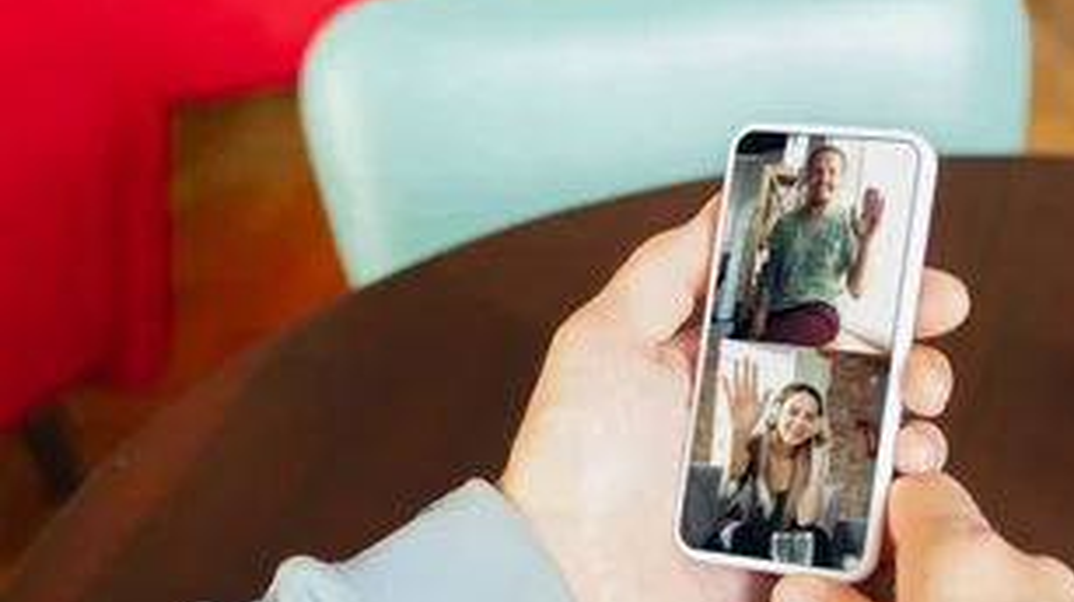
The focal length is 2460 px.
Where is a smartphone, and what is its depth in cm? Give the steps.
Location: (806, 348)
Endpoints: (771, 575), (841, 127)
Size in pixels = sqrt((841 - 771)^2 + (575 - 127)^2) = 453 px
Actual size ≈ 14.7 cm
Depth = focal length * actual size / size in pixels = 2460 * 14.7 / 453 = 79.8 cm
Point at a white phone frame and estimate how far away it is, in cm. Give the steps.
Location: (893, 355)
Endpoints: (778, 575), (876, 127)
Size in pixels = sqrt((876 - 778)^2 + (575 - 127)^2) = 459 px
Actual size ≈ 14.9 cm
Depth = focal length * actual size / size in pixels = 2460 * 14.9 / 459 = 79.9 cm
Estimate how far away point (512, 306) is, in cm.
94.7
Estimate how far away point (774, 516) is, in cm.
79.4
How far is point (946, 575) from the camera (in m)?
0.73
